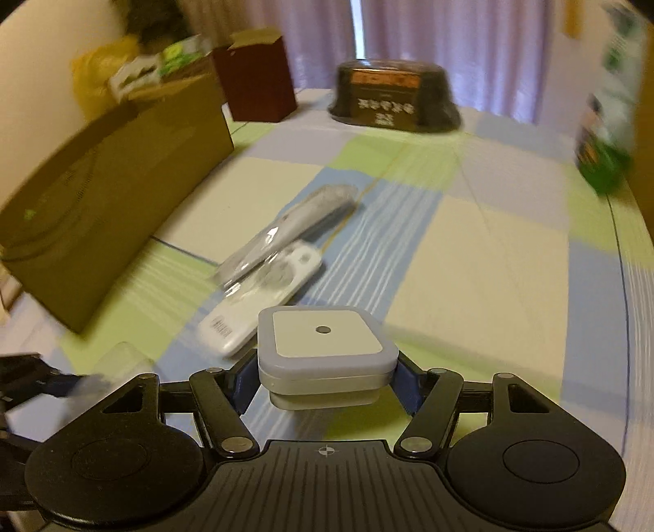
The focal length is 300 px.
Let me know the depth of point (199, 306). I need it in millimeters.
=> 242 millimeters.
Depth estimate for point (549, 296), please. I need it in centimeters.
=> 20.4 centimeters.
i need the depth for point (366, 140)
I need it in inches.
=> 14.8 inches.
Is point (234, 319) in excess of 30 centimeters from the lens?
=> No.
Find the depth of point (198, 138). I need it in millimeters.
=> 335 millimeters.
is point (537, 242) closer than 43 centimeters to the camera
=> Yes.
